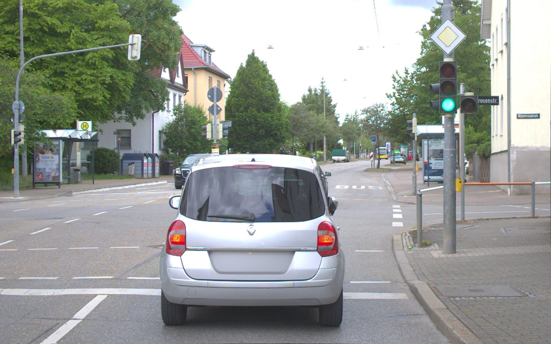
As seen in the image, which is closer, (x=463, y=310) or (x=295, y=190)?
(x=295, y=190)

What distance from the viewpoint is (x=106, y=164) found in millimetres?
65873

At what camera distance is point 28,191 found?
133ft

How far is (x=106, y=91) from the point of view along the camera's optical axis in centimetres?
5598

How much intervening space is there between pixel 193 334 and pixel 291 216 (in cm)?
138

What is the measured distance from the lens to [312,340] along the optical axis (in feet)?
27.4

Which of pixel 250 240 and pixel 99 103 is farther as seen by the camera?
pixel 99 103

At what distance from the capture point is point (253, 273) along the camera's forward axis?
835 cm

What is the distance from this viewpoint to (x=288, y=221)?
8220 mm

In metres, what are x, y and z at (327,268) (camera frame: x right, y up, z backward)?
(0.45, -0.83, -8.23)

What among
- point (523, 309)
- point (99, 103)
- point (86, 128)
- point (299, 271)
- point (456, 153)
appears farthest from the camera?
point (99, 103)

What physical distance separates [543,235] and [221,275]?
36.9ft

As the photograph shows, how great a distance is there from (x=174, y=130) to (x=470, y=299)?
66.6 meters

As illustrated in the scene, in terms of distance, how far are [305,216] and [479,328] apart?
5.87 feet

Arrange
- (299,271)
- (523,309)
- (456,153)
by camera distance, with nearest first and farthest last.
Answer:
(299,271) → (523,309) → (456,153)

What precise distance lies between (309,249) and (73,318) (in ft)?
8.41

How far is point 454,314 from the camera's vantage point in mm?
9208

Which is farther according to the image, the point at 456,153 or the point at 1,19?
the point at 1,19

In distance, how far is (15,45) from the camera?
5451 centimetres

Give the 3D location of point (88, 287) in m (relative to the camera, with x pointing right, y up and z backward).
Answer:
(-2.20, -1.41, -11.71)

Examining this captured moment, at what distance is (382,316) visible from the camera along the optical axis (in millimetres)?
9712

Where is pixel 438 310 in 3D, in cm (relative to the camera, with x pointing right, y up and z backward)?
(160, -137, -954)

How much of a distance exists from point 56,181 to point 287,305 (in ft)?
132
